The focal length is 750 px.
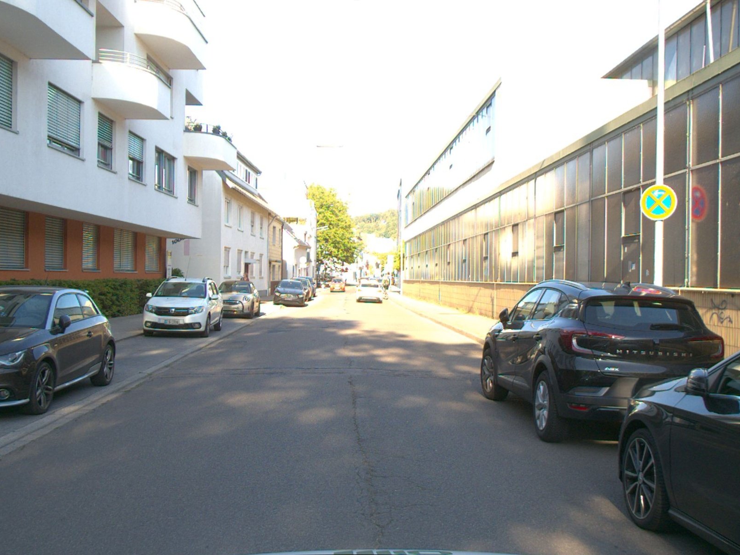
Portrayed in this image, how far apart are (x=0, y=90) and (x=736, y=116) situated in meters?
14.6

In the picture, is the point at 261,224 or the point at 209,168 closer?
the point at 209,168

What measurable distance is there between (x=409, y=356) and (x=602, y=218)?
5.71 m

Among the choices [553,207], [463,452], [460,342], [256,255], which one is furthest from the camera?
[256,255]

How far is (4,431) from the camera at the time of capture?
7749 millimetres

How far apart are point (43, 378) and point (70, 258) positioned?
1608cm

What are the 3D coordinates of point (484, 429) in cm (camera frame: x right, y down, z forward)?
(120, 152, 787)

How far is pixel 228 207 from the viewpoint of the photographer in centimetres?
4279

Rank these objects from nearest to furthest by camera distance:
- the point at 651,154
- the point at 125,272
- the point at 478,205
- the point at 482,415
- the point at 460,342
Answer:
the point at 482,415
the point at 651,154
the point at 460,342
the point at 125,272
the point at 478,205

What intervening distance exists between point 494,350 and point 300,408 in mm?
2868

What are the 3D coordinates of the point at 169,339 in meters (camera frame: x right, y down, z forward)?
(-5.14, 1.51, 19.07)

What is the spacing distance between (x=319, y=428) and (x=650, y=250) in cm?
913

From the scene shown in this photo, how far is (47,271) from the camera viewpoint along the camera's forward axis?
2184 centimetres

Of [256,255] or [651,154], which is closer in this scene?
[651,154]

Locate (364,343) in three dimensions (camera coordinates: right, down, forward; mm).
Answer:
(-128, 1522, 18170)

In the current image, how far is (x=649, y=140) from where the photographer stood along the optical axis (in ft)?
48.2

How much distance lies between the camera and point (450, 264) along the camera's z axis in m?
40.1

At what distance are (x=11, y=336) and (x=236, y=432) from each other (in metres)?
2.99

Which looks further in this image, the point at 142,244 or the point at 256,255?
the point at 256,255

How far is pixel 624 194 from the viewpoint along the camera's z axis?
15.7 meters

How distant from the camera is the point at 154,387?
10841 millimetres

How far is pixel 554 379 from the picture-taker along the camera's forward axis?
24.4 ft

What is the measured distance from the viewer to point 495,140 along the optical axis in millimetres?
28595
